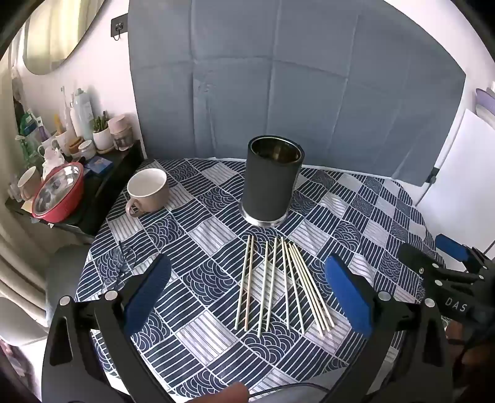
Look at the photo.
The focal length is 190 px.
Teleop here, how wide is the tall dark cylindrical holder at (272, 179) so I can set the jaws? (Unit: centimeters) 9.7 cm.
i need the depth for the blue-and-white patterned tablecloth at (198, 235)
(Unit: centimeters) 38.8 cm.
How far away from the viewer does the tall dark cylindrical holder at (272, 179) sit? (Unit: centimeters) 33.8 cm.
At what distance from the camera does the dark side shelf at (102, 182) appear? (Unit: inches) 15.0 in.
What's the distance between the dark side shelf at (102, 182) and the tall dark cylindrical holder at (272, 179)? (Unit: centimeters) 41.7 cm.
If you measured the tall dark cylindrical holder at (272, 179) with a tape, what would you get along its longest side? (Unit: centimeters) 19.7 cm.
